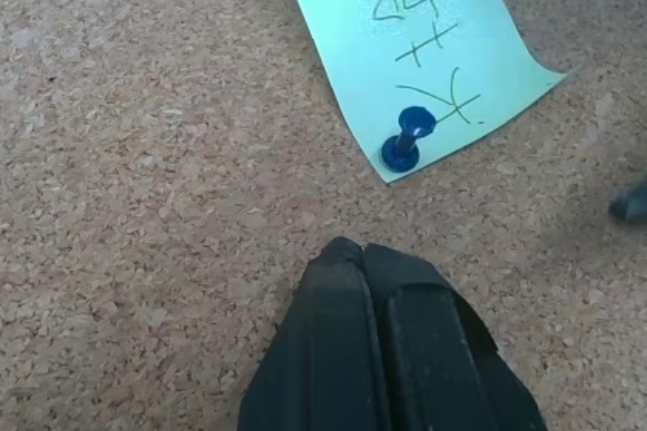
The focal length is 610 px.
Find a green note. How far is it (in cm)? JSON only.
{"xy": [430, 40], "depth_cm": 13.8}
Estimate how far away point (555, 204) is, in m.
0.119
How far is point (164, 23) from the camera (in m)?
0.138
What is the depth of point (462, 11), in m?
0.144
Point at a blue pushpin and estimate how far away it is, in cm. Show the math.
Pixel: (399, 153)
Opposite edges: (392, 169), (423, 108)
Apparent size = sqrt((423 - 392)^2 + (169 - 108)^2) = 68 px
Actual size ≈ 1.4 cm
Distance = focal length * actual size / apparent size = 610 * 1.4 / 68 = 12.6 cm
